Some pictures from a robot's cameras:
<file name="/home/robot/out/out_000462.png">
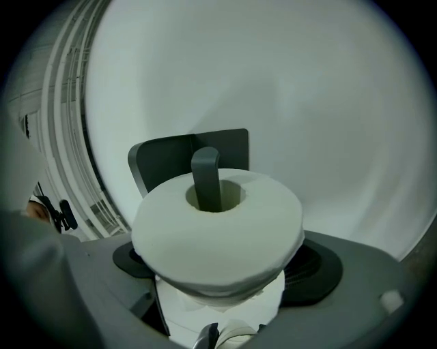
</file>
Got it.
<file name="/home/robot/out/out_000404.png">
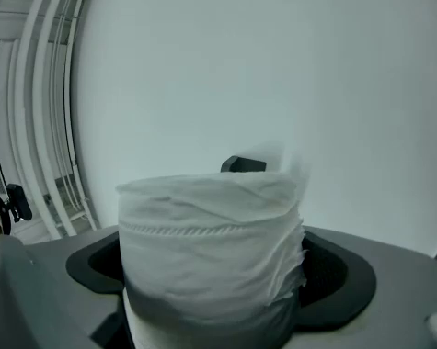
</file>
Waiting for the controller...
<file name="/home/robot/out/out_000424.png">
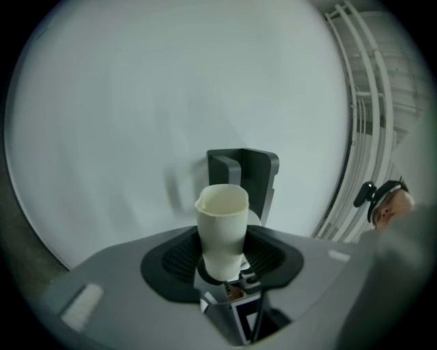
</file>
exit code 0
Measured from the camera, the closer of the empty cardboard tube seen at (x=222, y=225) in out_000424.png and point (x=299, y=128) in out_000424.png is the empty cardboard tube seen at (x=222, y=225) in out_000424.png.
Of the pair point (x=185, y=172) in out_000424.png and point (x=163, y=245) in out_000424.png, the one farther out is point (x=185, y=172) in out_000424.png.
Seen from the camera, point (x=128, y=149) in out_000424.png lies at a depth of 152 mm.
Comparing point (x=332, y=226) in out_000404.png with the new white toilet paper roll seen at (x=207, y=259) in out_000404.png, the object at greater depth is point (x=332, y=226) in out_000404.png.
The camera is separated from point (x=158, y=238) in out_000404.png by 70 mm.
